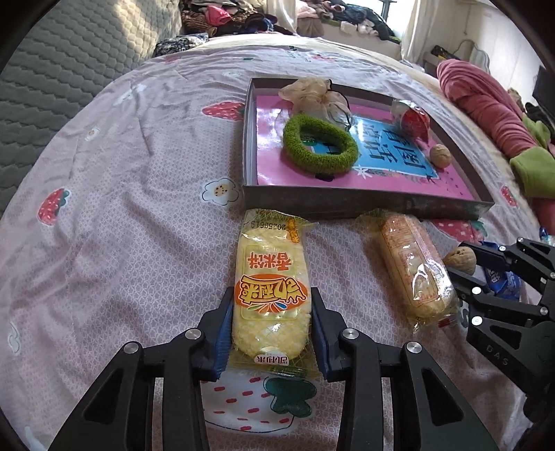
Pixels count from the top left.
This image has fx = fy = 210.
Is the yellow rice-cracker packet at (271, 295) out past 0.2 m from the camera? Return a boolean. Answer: false
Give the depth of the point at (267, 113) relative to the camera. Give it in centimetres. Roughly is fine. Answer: 24 cm
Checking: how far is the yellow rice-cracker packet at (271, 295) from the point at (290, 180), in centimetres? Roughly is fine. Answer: 11 cm
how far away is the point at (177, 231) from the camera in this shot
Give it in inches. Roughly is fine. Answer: 6 in
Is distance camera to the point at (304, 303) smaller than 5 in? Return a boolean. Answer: true
